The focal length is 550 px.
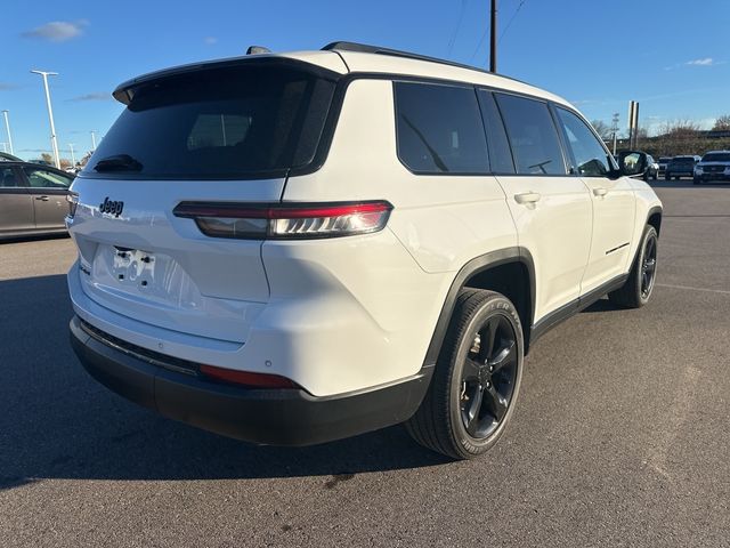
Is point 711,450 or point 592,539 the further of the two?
point 711,450

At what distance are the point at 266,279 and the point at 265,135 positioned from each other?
1.87 feet

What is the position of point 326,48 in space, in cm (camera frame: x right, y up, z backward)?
(-17, 98, -242)

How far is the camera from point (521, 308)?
321 cm

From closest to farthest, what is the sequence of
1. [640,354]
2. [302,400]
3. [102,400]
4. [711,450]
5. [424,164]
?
[302,400]
[424,164]
[711,450]
[102,400]
[640,354]

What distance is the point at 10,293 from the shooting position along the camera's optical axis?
20.5ft

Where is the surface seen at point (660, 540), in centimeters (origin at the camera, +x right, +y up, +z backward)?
(118, -106, -222)

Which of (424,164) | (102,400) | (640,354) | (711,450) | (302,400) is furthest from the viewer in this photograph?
(640,354)

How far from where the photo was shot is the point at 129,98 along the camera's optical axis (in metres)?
2.88

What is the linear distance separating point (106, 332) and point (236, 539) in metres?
1.09

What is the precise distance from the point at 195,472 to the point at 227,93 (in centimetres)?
180

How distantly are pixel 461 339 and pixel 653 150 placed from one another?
241ft

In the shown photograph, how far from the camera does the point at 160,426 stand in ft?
10.4

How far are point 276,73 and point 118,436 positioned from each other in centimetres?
215

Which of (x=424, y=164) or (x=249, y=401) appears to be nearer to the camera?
(x=249, y=401)

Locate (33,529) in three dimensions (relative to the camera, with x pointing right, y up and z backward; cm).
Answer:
(-139, -107, -233)

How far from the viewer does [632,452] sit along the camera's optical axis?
2.87 meters

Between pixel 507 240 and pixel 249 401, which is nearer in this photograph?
pixel 249 401

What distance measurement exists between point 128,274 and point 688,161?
4121cm

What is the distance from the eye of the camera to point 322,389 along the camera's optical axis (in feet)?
6.74

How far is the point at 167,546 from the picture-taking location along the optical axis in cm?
222

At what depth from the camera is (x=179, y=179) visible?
2.20 meters

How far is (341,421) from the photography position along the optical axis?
215 cm
